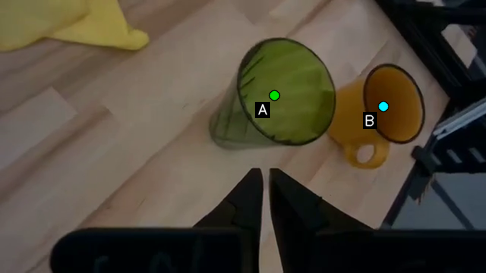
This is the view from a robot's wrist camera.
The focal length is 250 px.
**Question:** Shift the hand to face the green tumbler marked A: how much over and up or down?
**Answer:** right by 22 mm; up by 8 mm

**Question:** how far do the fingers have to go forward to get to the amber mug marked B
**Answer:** 278 mm

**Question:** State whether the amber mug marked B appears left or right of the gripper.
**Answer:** right

